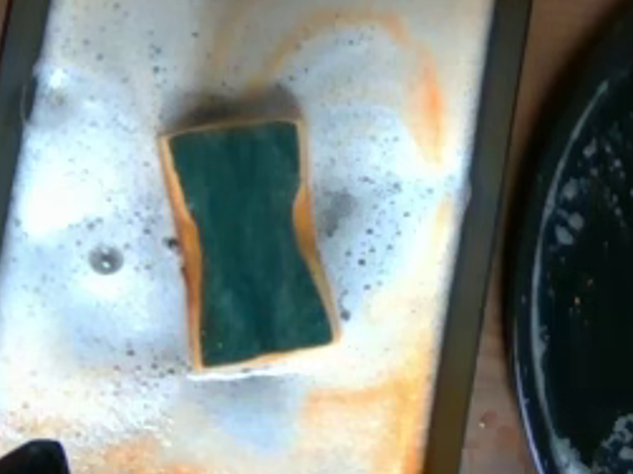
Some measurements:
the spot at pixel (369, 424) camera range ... 33.5 cm
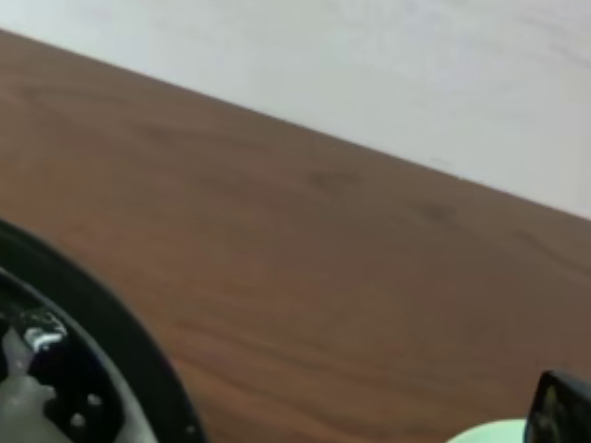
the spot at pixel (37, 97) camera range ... 51.4 cm
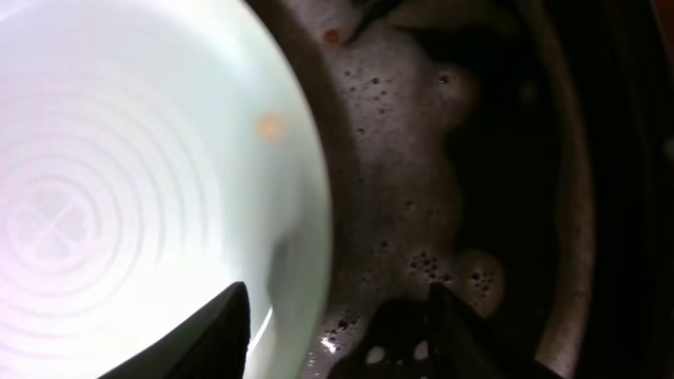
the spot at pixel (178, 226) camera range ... 11.2 cm
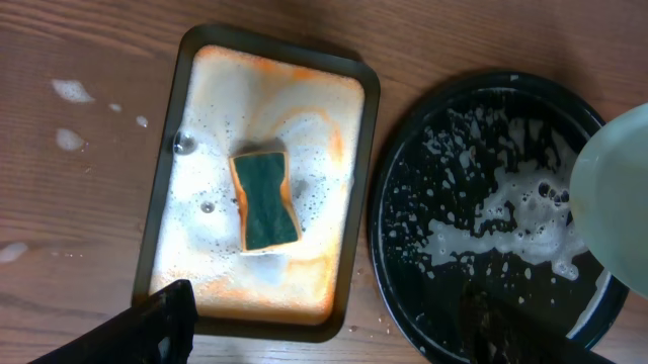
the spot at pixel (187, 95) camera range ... 31.1 cm
